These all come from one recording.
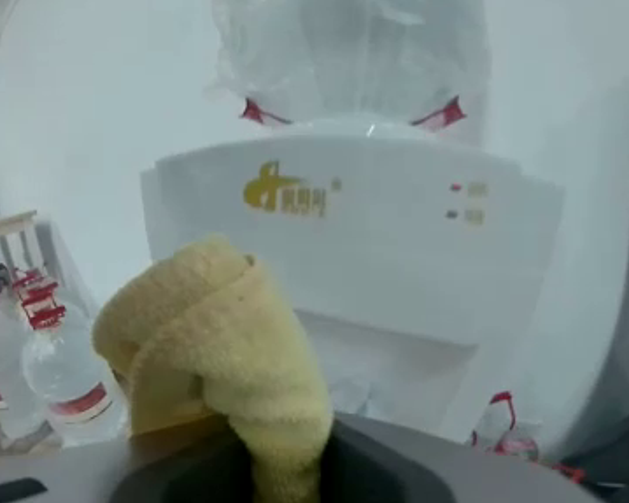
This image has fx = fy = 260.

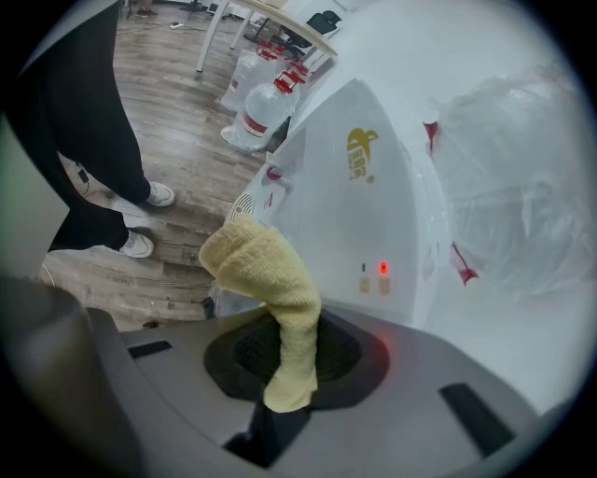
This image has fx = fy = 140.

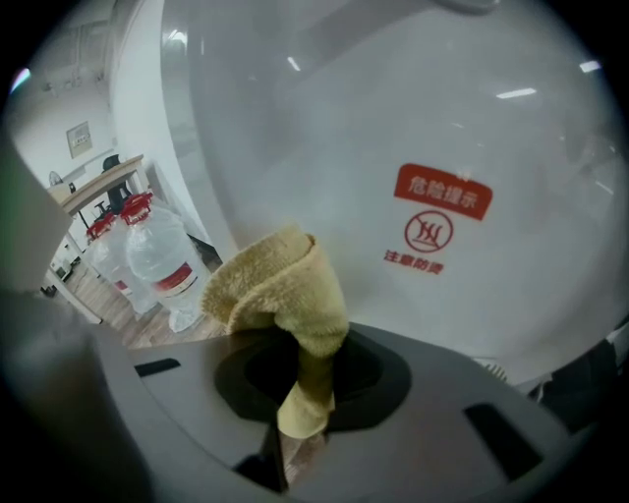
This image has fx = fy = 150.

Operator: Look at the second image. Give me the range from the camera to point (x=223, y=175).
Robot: 0.756 metres.
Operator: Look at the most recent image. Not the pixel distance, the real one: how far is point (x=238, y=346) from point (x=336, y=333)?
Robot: 0.055 metres.
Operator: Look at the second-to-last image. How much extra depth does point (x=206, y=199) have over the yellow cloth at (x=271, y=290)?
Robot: 0.606 metres.
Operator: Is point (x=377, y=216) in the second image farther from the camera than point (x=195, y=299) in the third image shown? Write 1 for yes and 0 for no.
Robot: 0
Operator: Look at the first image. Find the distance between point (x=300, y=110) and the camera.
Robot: 0.219 metres.
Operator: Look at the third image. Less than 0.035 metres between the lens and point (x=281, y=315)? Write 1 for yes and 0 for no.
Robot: 0
